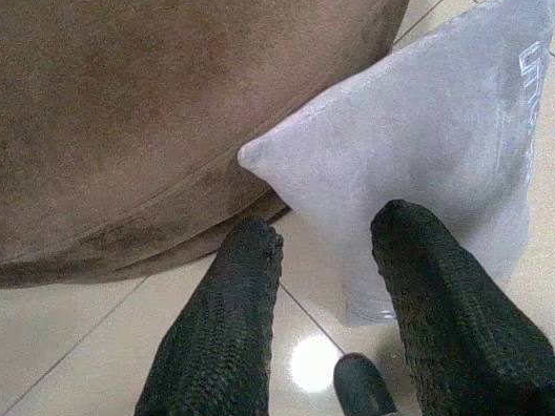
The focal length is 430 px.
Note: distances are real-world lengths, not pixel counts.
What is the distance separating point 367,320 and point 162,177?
0.389 meters

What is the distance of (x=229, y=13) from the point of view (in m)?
0.321

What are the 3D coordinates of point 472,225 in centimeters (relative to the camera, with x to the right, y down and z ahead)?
(18.8, 1.7, 40.3)

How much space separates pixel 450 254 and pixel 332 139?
258 mm

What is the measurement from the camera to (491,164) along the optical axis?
35.5cm

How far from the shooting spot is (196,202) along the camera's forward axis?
371 millimetres

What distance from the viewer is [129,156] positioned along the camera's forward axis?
0.325 m

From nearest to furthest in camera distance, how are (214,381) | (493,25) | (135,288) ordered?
(214,381), (493,25), (135,288)

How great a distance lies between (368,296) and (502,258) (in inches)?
6.94

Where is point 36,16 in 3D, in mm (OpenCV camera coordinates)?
(-188, -150, 335)

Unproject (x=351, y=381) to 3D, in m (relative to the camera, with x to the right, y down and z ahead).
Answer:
(0.104, 0.246, 0.594)

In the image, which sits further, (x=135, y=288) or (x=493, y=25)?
(x=135, y=288)

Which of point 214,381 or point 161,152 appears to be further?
point 161,152

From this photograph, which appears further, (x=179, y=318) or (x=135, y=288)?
(x=135, y=288)

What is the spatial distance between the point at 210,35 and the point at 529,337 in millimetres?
311

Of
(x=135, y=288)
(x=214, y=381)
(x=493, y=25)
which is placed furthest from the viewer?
(x=135, y=288)

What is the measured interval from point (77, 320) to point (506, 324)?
0.751m

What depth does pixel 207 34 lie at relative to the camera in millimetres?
319

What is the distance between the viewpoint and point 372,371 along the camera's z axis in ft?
1.979

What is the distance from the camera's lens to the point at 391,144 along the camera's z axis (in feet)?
1.064

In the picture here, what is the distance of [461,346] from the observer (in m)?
0.061

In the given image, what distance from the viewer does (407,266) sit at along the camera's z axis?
0.082 metres

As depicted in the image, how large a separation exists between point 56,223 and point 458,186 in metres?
0.330
